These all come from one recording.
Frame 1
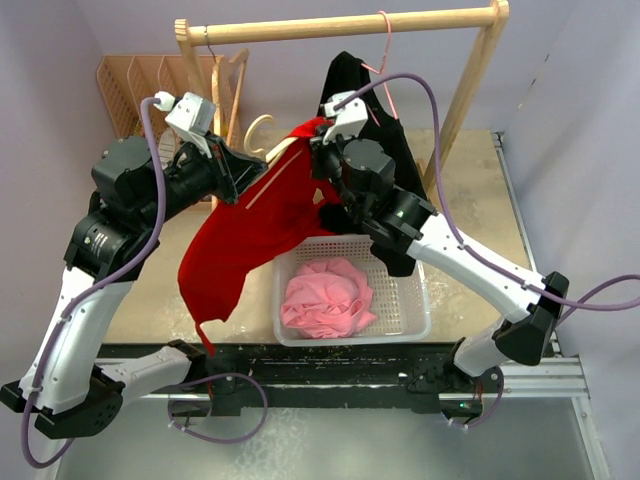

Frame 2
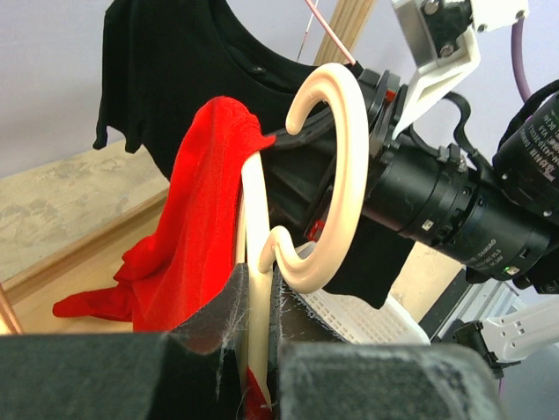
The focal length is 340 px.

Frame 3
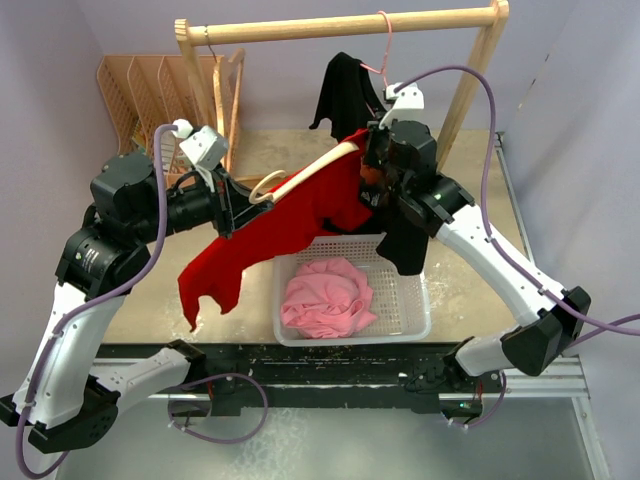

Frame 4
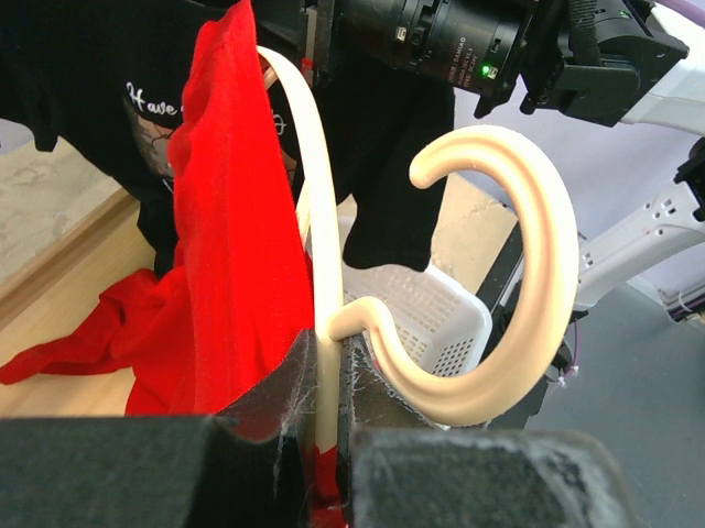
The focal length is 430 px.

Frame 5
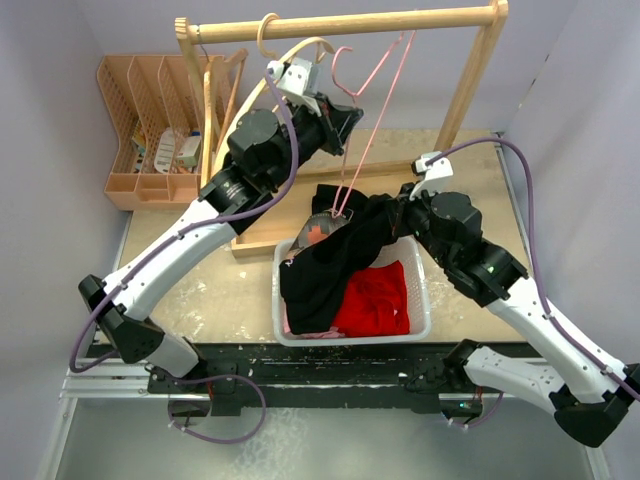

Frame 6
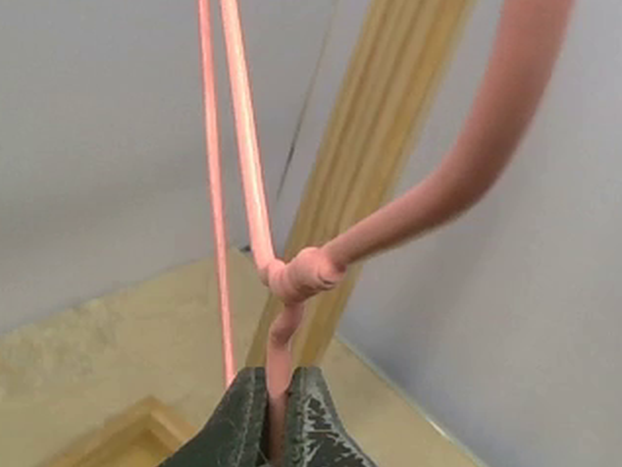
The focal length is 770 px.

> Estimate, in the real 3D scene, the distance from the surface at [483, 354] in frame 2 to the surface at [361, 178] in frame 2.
Best guess: 575 millimeters.
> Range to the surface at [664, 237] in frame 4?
That's 443 millimeters.
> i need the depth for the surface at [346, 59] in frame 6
The depth is 836 millimeters.
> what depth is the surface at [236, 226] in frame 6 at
Roughly 945 millimeters.
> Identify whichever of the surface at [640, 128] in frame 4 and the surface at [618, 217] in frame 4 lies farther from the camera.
I think the surface at [618, 217] in frame 4.
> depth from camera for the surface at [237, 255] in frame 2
169 millimeters or so.
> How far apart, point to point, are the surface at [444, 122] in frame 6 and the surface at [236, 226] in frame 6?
Looks like 305 millimeters.
